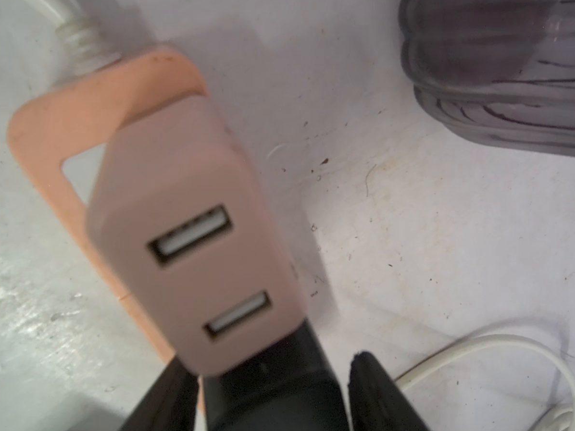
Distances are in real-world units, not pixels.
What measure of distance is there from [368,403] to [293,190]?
79 millimetres

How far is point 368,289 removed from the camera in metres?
0.186

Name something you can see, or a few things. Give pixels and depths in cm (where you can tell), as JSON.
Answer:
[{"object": "pale pink two-port USB plug", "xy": [184, 247]}, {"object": "dark ribbed glass vase", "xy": [573, 52]}, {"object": "orange power strip", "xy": [49, 126], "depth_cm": 7.1}]

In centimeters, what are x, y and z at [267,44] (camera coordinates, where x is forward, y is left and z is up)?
(11.0, 0.7, 5.7)

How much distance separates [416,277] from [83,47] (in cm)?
19.0

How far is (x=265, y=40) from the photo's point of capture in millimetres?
109

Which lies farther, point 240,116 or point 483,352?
point 483,352

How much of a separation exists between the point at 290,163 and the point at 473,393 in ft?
0.898

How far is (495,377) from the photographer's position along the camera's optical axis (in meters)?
0.295

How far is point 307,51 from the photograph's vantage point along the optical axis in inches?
4.58

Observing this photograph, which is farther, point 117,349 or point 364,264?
point 364,264

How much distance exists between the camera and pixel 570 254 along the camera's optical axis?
25.5 centimetres

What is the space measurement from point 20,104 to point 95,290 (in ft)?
0.222

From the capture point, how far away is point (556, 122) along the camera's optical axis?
0.330 feet

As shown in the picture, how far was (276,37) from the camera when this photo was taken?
0.362 ft

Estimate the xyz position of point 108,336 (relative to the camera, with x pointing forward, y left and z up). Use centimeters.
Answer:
(13.7, 7.5, -4.6)

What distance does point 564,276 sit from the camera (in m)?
0.266

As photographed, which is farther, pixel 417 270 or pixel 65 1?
pixel 417 270
